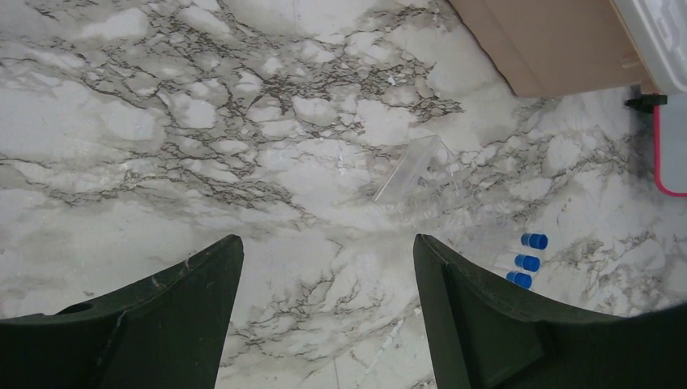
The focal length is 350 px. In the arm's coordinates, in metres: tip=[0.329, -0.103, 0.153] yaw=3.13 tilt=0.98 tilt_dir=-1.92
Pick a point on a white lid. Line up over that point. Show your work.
White lid: pixel (654, 18)
Where the gripper would land: (257, 228)
Offset right in the image ≈ 0.236 m
Offset up in the image ≈ 0.146 m
Image right, in the arm's axes = (cos(yaw), sin(yaw)) = (cos(3.13), sin(3.13)) = (-1.000, 0.012)
Image up, in the arm's axes = (-sin(yaw), cos(yaw)) = (-0.012, -1.000)
Move = offset right × image right + offset up × image up = 0.236 × (-1.000, 0.012) + 0.146 × (-0.012, -1.000) = (-0.238, -0.143) m
Goal = tip + move = (0.329, -0.103) + (-0.238, -0.143) = (0.091, -0.246) m
Length of the move = √((-0.238)² + (-0.143)²) = 0.278 m
Lined up before moving (within 0.02 m)? 0.278 ≥ 0.02, so no
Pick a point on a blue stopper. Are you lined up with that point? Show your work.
Blue stopper: pixel (535, 241)
Where the gripper would land: (257, 228)
Offset right in the image ≈ 0.210 m
Offset up in the image ≈ -0.013 m
Image right, in the arm's axes = (cos(yaw), sin(yaw)) = (cos(3.13), sin(3.13)) = (-1.000, 0.012)
Image up, in the arm's axes = (-sin(yaw), cos(yaw)) = (-0.012, -1.000)
Move = offset right × image right + offset up × image up = 0.210 × (-1.000, 0.012) + (-0.013) × (-0.012, -1.000) = (-0.210, 0.016) m
Goal = tip + move = (0.329, -0.103) + (-0.210, 0.016) = (0.119, -0.087) m
Length of the move = √((-0.210)² + 0.016²) = 0.211 m
Lined up (within 0.02 m)? 0.211 ≥ 0.02, so no
